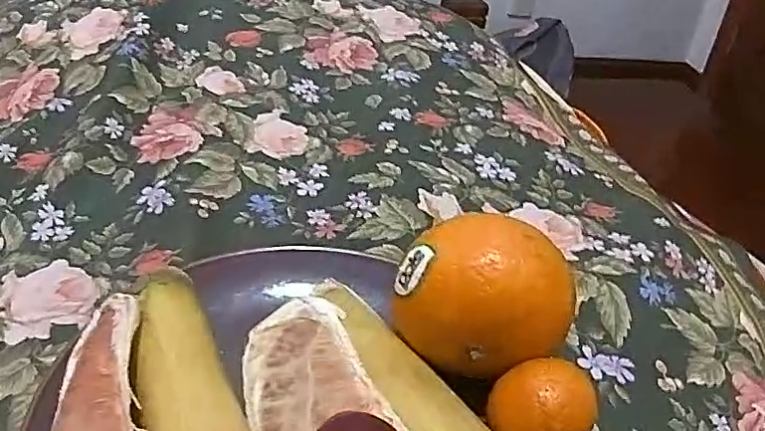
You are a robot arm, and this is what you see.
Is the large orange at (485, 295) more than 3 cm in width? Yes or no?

Yes

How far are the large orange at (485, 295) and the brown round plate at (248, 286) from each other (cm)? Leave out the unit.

10.4

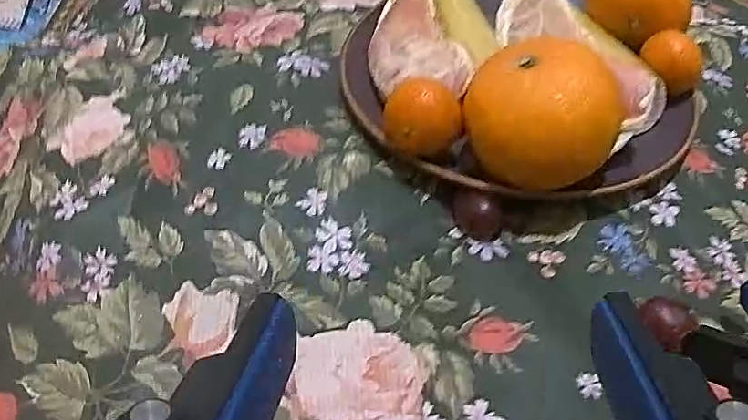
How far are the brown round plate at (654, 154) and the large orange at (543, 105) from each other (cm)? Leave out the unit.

8.2

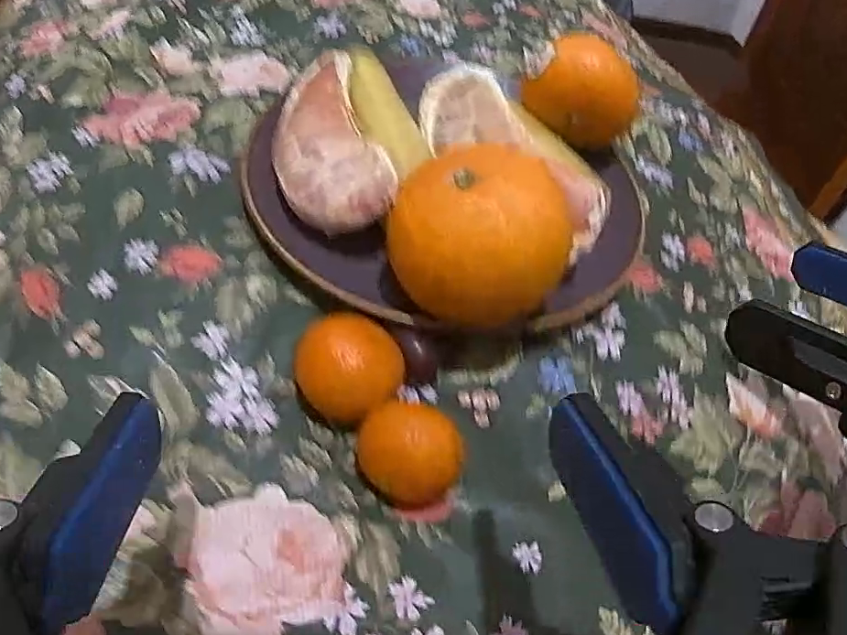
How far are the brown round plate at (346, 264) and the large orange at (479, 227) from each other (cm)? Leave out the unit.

6.8

